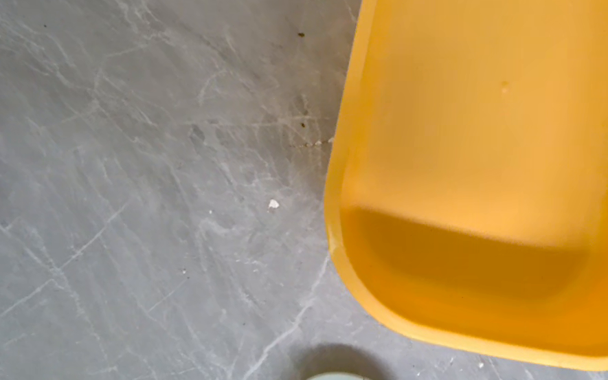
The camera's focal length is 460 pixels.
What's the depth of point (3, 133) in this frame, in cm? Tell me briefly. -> About 24.8 cm from the camera.
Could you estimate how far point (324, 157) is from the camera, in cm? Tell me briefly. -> 24.0 cm, roughly.
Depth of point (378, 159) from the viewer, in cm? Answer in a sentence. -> I'd estimate 23.7 cm.
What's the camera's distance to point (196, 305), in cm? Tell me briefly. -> Estimated at 23.7 cm.
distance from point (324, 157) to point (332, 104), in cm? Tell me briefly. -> roughly 2.6 cm
